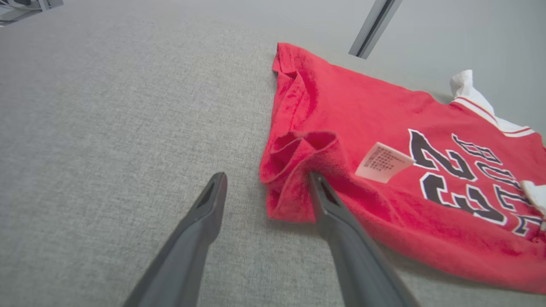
(1) The jersey at pixel [362, 106] closer than 20 in to the lens?
Solution: Yes.
(2) Please report the distance between the lens and pixel [432, 66]. Measure in inches.
Solution: 26.4 in.
(3) Find the distance between pixel [277, 126] and the jersey at pixel [362, 106]. Measure in inches.
Solution: 4.7 in.
(4) Determine whether pixel [277, 126] or pixel [504, 142] is closer to the camera.
Solution: Pixel [277, 126].
(5) please estimate depth for pixel [506, 196]
Measure in inches.
Solution: 8.1 in.
(6) If I'm looking through this camera, how far away is pixel [255, 157] (inches)?
Solution: 6.1 in.
